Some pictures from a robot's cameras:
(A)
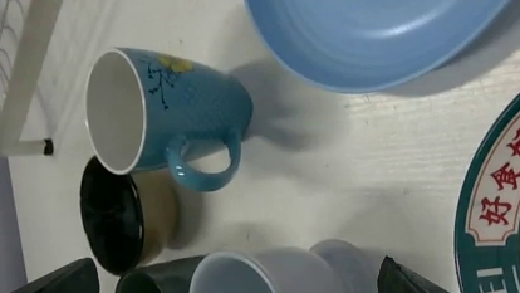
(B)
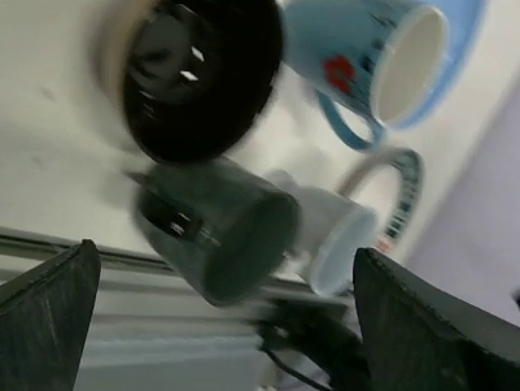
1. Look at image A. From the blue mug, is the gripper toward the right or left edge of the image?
right
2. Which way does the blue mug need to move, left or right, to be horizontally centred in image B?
left
